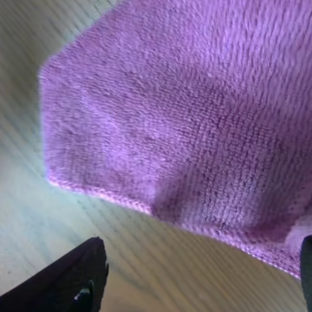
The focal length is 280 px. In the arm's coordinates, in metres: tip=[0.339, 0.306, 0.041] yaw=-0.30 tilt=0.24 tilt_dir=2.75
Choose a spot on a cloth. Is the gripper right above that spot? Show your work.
Cloth: at (211, 113)
Going straight down, the gripper lands at: (224, 185)
Error right in the picture ≈ -0.003 m
Error up in the picture ≈ 0.041 m
Picture right, in the arm's axes = (cos(yaw), sin(yaw)) = (cos(-0.30), sin(-0.30)) = (0.955, -0.296)
Picture up, in the arm's axes = (-sin(yaw), cos(yaw)) = (0.296, 0.955)
Move = error right * picture right + error up * picture up = -0.003 * (0.955, -0.296) + 0.041 * (0.296, 0.955) = (0.009, 0.040) m
Goal = tip + move = (0.339, 0.306) + (0.009, 0.040) = (0.348, 0.346) m
Distance to move = sqrt(0.009^2 + 0.040^2) = 0.041 m
Lined up (within 0.02 m)? 0.041 >= 0.02, so no
